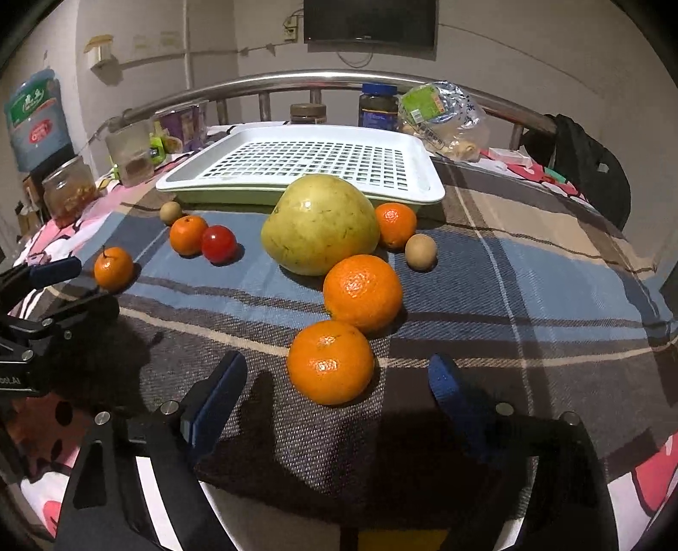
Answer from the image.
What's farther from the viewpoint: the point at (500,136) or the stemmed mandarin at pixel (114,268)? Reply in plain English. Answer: The point at (500,136), I'd say.
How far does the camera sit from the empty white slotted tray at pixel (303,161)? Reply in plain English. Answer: 32.7 cm.
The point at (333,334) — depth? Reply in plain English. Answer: Its depth is about 11.3 cm.
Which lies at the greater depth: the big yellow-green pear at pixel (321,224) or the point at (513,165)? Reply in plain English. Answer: The farther one is the point at (513,165).
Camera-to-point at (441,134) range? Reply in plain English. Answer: 40.0 cm, roughly.
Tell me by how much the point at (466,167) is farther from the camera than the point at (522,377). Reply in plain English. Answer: 26.4 cm, approximately.
